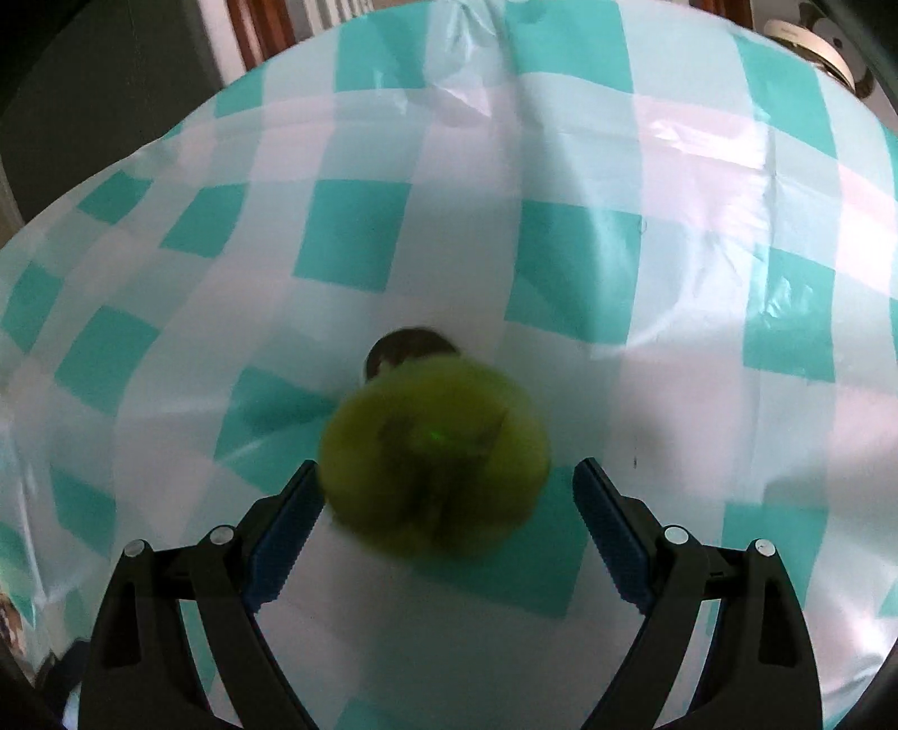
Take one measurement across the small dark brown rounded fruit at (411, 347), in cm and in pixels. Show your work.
Real size ≈ 3.6 cm
Edge pixels: (365, 361), (445, 337)
Size in the image = √((445 - 365)² + (361 - 337)²) = 84 px
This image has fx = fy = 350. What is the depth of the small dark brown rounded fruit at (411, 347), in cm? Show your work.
Depth = focal length × real size / size in the image = 350 × 3.6 / 84 = 15.0 cm
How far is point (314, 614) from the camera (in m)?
0.098
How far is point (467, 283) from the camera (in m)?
0.149
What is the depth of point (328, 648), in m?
0.089
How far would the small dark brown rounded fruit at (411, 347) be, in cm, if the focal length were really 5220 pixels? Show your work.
Depth = focal length × real size / size in the image = 5220 × 3.6 / 84 = 223.7 cm
